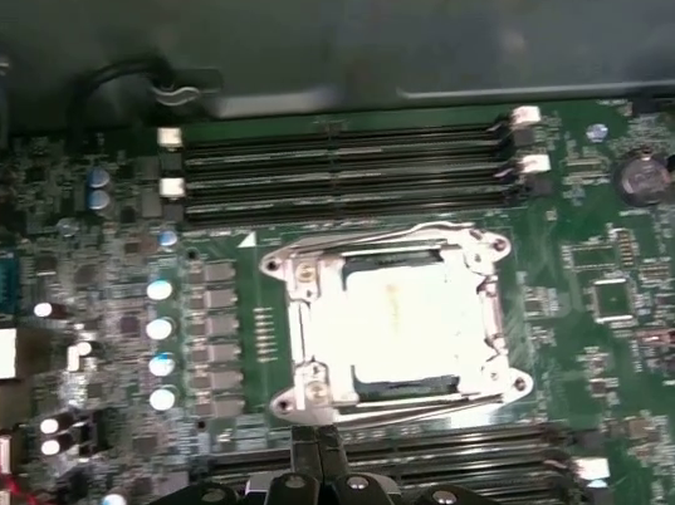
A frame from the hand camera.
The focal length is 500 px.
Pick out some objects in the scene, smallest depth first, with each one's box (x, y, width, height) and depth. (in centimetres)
black cable: [65, 55, 110, 97]; 17.5 cm
black RAM slot: [215, 474, 34, 21]; 18.3 cm
black RAM slot: [475, 482, 87, 18]; 18.5 cm
black RAM slot: [191, 448, 99, 32]; 18.6 cm
black RAM slot: [400, 470, 177, 26]; 18.6 cm
black RAM slot: [362, 465, 212, 25]; 18.6 cm
black RAM slot: [351, 450, 217, 32]; 18.6 cm
black RAM slot: [346, 423, 223, 36]; 18.8 cm
black RAM slot: [348, 440, 201, 24]; 18.9 cm
silver CPU socket: [260, 222, 273, 205]; 19.1 cm
black RAM slot: [185, 187, 334, 42]; 20.0 cm
black RAM slot: [186, 171, 331, 36]; 20.4 cm
black RAM slot: [186, 186, 333, 30]; 20.5 cm
black RAM slot: [184, 146, 328, 35]; 20.7 cm
black RAM slot: [186, 161, 331, 34]; 20.8 cm
black RAM slot: [184, 124, 321, 34]; 20.8 cm

